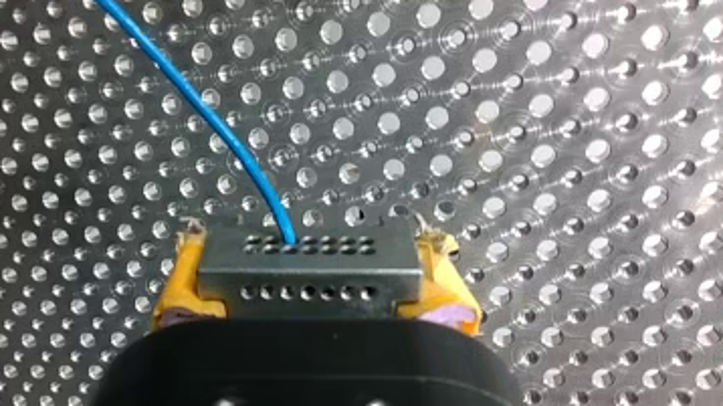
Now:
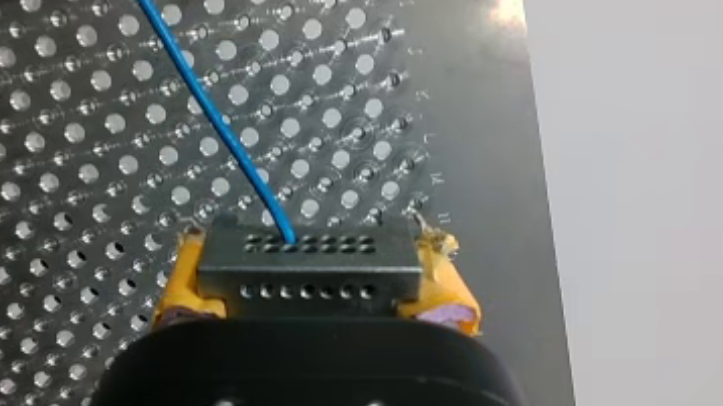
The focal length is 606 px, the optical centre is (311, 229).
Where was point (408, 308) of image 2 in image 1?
moved
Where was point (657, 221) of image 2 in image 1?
out of view
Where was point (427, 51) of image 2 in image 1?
out of view
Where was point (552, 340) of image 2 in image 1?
out of view
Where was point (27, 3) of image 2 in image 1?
out of view
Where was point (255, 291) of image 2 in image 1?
moved
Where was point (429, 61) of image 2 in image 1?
out of view
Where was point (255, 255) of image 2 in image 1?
moved
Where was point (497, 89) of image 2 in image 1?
out of view
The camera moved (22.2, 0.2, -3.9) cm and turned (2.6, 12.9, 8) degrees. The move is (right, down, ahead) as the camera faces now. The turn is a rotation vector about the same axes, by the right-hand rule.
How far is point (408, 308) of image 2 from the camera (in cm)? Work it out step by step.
In image 1: it moved, so can't triangulate
Depth by eye ~ 11.8 cm
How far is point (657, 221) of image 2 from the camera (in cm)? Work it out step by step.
In image 1: out of view, so can't triangulate
Depth by eye ~ 33.5 cm
